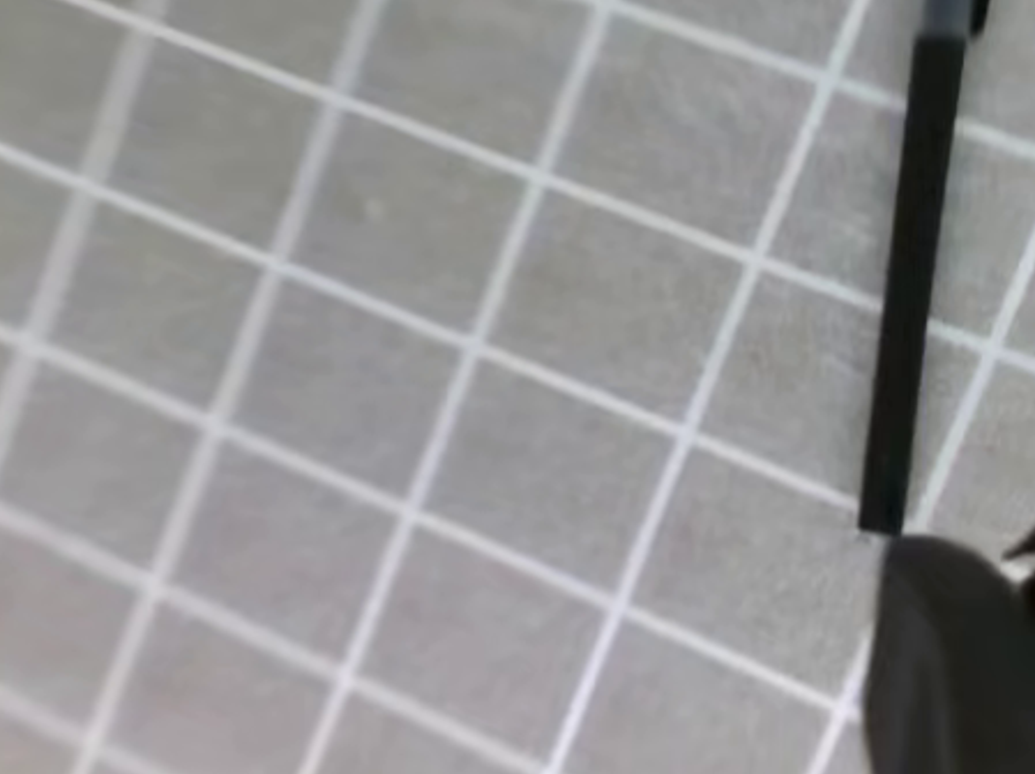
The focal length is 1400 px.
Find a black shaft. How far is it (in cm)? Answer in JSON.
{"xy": [937, 56], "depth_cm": 29.8}
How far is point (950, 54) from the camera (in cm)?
29.8
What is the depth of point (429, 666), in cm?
29.9
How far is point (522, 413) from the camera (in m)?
0.298
